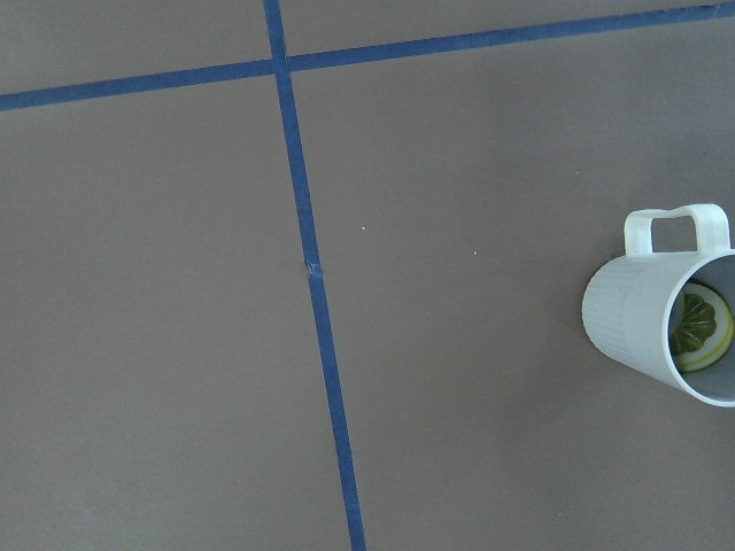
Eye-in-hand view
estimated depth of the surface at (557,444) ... 37 centimeters
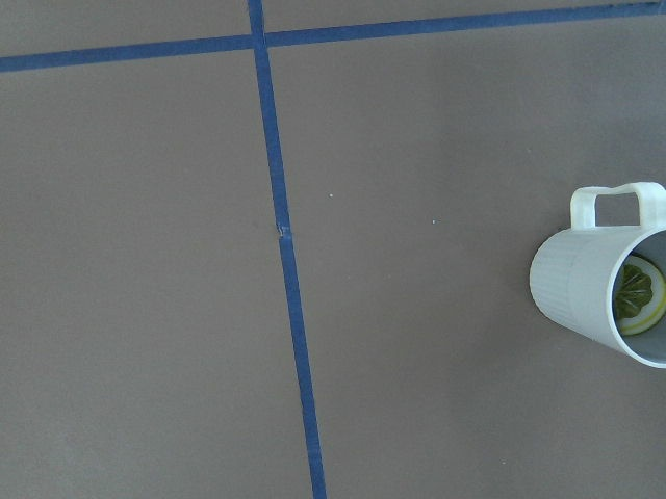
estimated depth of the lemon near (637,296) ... 33 centimeters
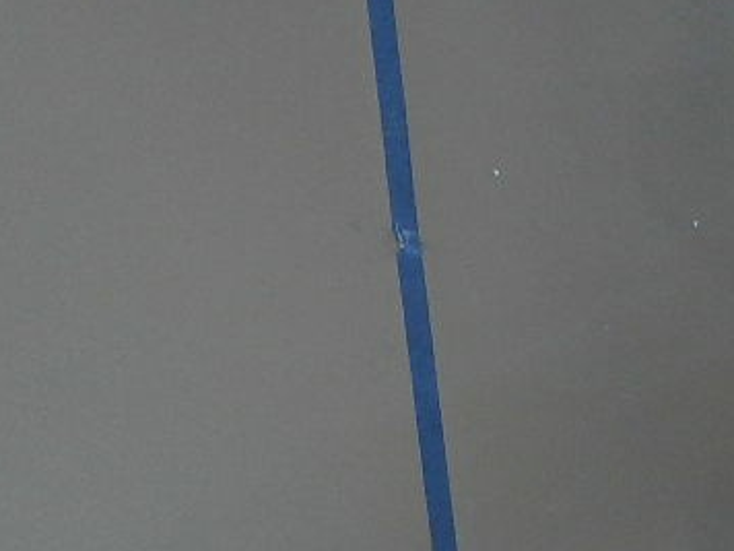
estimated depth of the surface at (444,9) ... 37 centimeters
